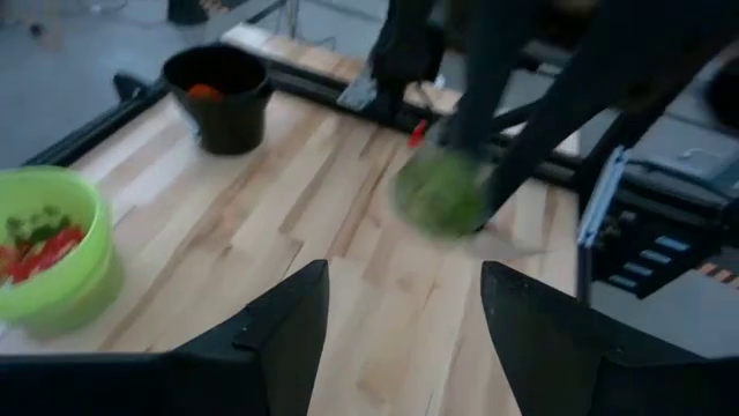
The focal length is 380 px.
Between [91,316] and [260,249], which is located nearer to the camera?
[91,316]

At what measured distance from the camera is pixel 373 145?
63.9cm

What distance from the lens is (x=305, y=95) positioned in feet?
2.259

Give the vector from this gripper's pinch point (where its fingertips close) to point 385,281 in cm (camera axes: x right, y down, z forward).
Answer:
(0.6, 7.0, 36.8)

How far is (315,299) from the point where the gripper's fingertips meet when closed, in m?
0.032

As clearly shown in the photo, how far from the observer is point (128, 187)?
518mm

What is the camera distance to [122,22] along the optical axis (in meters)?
2.437

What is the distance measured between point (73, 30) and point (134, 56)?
0.485 metres

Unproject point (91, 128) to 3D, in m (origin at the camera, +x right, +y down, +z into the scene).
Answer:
(-0.424, -0.124, 0.557)

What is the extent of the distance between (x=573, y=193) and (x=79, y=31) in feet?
9.692

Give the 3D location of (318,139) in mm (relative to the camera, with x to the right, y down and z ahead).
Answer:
(-92, -121, 630)

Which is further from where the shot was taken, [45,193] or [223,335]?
[45,193]

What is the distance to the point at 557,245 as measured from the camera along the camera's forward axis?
54.8 cm

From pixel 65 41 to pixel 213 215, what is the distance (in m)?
2.594

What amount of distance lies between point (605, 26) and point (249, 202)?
49.5cm

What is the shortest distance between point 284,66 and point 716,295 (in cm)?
221.0

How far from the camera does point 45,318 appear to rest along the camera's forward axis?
0.349 meters

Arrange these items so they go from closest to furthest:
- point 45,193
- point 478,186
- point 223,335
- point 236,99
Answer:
1. point 223,335
2. point 478,186
3. point 45,193
4. point 236,99

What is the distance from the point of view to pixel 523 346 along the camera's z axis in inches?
3.23

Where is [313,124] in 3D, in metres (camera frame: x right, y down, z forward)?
(-0.103, -0.152, 0.652)

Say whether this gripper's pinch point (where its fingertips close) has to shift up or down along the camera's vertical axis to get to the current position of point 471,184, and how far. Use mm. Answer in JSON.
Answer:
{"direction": "up", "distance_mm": 26}

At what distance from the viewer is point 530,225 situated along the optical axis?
57.0 cm

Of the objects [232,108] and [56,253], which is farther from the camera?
[232,108]

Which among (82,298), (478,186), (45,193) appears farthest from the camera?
(45,193)

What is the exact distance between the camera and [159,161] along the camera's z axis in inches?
21.89

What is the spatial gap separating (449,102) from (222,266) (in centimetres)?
51.6

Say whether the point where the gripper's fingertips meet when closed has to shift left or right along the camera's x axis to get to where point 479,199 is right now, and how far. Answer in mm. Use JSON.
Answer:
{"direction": "right", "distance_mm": 19}
